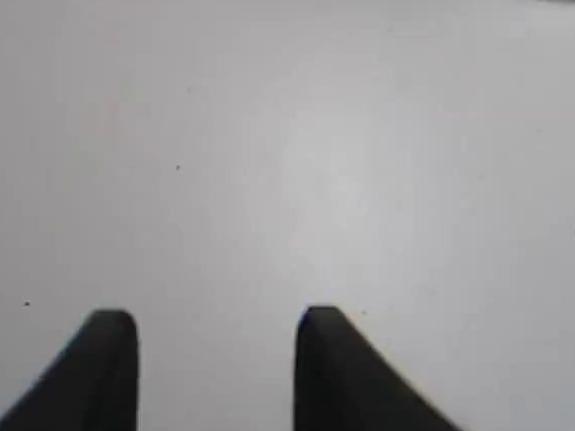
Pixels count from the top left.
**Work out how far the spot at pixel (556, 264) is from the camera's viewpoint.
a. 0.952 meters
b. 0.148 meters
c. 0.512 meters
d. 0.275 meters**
d

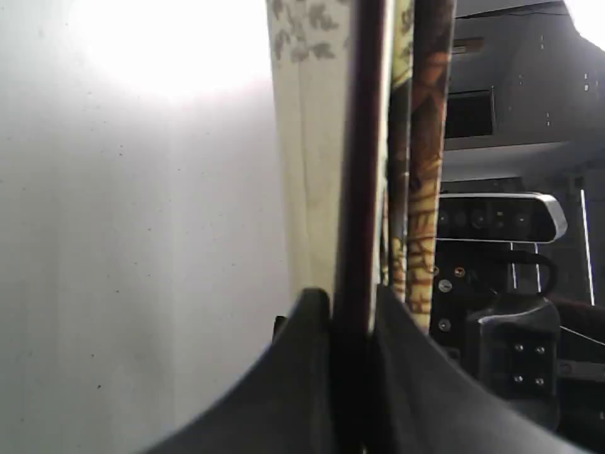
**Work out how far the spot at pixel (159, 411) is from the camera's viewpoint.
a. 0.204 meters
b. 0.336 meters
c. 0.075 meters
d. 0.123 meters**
b

